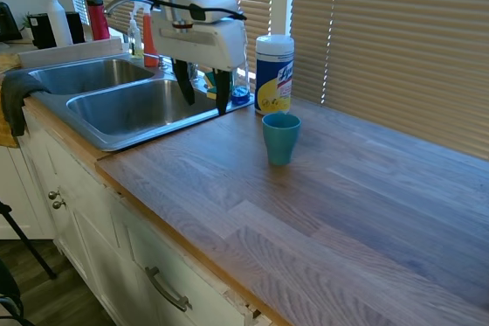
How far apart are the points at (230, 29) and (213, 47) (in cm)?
4.3
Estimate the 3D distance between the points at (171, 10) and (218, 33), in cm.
8.6
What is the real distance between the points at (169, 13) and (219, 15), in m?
0.09
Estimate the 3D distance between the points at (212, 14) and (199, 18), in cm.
2.8
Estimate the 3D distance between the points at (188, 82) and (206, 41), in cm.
12.7
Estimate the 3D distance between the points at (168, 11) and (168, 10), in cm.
0.1
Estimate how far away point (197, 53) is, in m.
0.58
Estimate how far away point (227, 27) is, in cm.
52.2
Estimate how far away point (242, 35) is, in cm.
54.5
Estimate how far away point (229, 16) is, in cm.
52.5
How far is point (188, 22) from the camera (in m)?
0.55
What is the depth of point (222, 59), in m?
0.55
